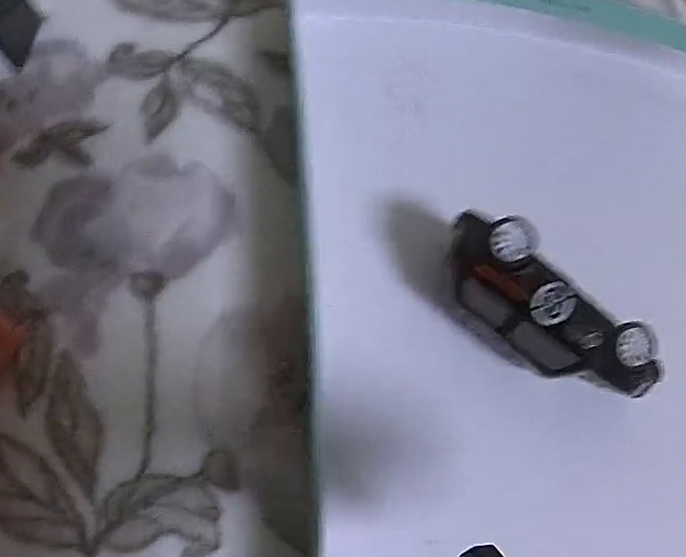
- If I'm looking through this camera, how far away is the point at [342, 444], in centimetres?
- 15.1 centimetres
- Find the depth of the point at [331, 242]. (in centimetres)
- 17.4 centimetres
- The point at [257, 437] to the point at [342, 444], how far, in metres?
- 0.023 metres
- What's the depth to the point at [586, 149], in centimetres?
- 20.6 centimetres
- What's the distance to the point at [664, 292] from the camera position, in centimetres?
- 18.7 centimetres
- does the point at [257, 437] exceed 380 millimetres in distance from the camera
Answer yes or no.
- no
